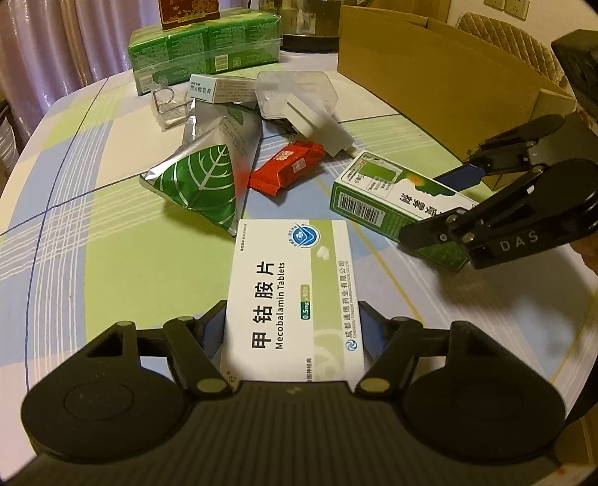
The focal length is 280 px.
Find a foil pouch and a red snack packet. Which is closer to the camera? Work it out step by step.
Foil pouch: at (204, 178), depth ≈ 19.3 cm
Red snack packet: at (298, 157), depth ≈ 22.1 cm
Compare the depths: 19.3 < 22.1
Closer to the camera: foil pouch
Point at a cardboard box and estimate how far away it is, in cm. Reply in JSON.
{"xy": [453, 83], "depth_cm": 23.2}
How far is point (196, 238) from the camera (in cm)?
20.1
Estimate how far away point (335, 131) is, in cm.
23.2
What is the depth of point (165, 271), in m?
0.182
